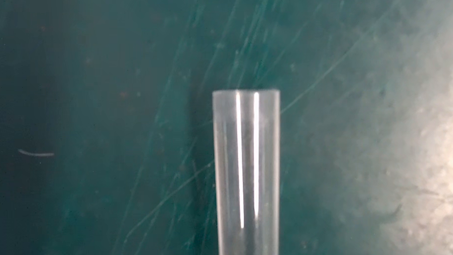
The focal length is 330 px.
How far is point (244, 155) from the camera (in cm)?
8.2
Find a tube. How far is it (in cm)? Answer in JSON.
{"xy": [243, 109], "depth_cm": 8.0}
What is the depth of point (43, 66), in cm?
8.0
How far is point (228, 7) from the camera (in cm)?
7.6
